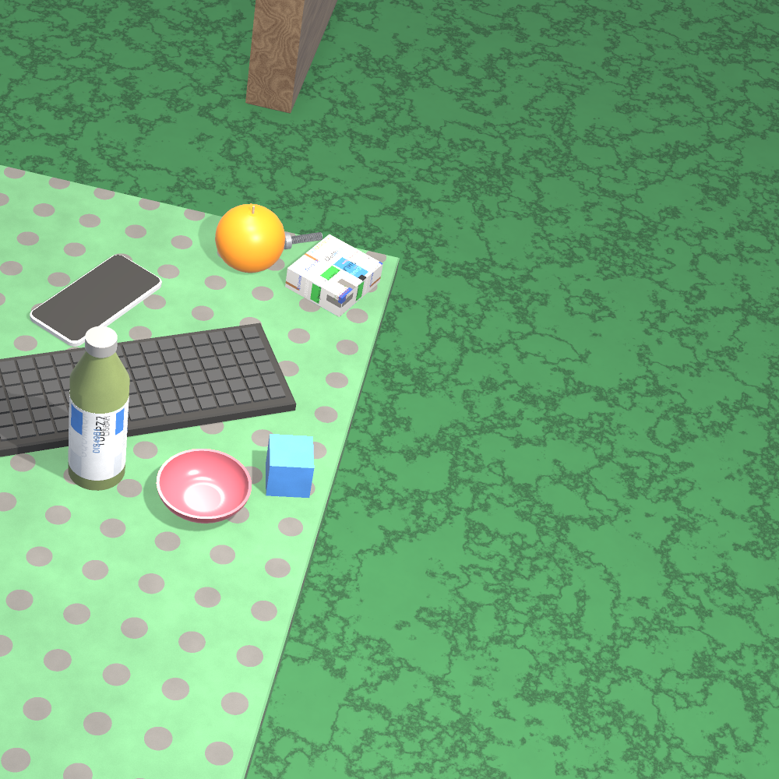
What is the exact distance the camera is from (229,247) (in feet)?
6.445

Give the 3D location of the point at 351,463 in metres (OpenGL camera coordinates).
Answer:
(-0.063, -0.123, -2.877)

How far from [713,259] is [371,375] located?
0.798m

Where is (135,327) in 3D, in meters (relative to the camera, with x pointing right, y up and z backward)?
(-0.280, 0.068, -1.916)

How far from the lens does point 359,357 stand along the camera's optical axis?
1933 millimetres

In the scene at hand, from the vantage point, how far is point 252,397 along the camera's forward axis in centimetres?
184.3

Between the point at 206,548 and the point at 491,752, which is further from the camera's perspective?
the point at 491,752

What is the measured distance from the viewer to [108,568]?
5.479 feet

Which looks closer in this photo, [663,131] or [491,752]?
[491,752]

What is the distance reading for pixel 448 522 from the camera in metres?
2.814

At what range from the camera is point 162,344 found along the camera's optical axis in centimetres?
187.8

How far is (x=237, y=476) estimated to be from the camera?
69.24 inches

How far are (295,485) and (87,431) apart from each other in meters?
0.219

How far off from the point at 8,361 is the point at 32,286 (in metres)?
0.143

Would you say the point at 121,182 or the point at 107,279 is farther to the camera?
the point at 121,182

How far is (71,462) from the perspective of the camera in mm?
1728

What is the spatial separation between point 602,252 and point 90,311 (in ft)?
5.417
